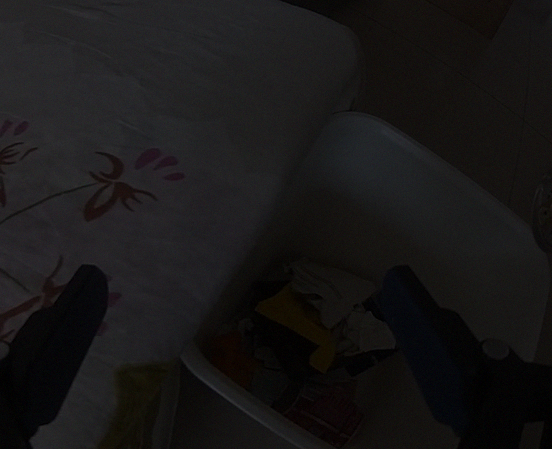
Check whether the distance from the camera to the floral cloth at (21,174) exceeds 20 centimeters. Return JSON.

{"answer": false}

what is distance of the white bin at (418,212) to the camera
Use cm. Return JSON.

{"answer_cm": 31.9}

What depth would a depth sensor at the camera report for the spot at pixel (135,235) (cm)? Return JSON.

{"answer_cm": 15.3}

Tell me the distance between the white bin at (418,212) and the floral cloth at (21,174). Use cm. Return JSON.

{"answer_cm": 29.4}

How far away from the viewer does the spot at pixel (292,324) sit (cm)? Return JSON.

{"answer_cm": 35.2}

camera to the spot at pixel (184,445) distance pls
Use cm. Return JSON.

{"answer_cm": 37.3}

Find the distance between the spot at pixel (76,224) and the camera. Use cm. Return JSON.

{"answer_cm": 14.9}

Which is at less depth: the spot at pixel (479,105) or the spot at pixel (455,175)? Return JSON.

{"answer": "spot at pixel (455,175)"}

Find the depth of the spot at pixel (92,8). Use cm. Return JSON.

{"answer_cm": 22.5}

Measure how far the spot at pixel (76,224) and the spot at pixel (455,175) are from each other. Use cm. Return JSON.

{"answer_cm": 26.0}

